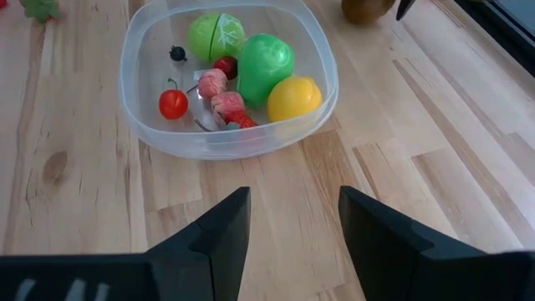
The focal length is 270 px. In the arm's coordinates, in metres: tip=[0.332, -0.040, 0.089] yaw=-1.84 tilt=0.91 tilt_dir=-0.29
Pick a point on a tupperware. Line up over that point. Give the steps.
Tupperware: at (147, 30)
Where the gripper would land: (285, 251)
Offset right in the picture: about -0.124 m
Offset up in the picture: about 0.182 m
Picture right, in the arm's axes = (cos(yaw), sin(yaw)) = (cos(-1.84), sin(-1.84)) = (-0.266, -0.964)
Picture up, in the arm's axes = (-sin(yaw), cos(yaw)) = (0.964, -0.266)
Move = offset right * picture right + offset up * picture up = -0.124 * (-0.266, -0.964) + 0.182 * (0.964, -0.266) = (0.208, 0.071) m
Target = tip + move = (0.332, -0.040) + (0.208, 0.071) = (0.540, 0.031) m
Distance to move = sqrt(0.208^2 + 0.071^2) = 0.220 m
Lined up before moving (within 0.02 m)? 0.220 >= 0.02, so no
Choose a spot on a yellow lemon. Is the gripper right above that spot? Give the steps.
Yellow lemon: at (294, 99)
Where the gripper would land: (285, 251)
Offset right in the picture: about 0.007 m
Offset up in the picture: about 0.105 m
Picture right, in the arm's axes = (cos(yaw), sin(yaw)) = (cos(-1.84), sin(-1.84)) = (-0.266, -0.964)
Picture up, in the arm's axes = (-sin(yaw), cos(yaw)) = (0.964, -0.266)
Move = offset right * picture right + offset up * picture up = 0.007 * (-0.266, -0.964) + 0.105 * (0.964, -0.266) = (0.099, -0.035) m
Target = tip + move = (0.332, -0.040) + (0.099, -0.035) = (0.431, -0.075) m
Distance to move = sqrt(0.099^2 + (-0.035)^2) = 0.105 m
Lined up (within 0.02 m)? 0.105 >= 0.02, so no
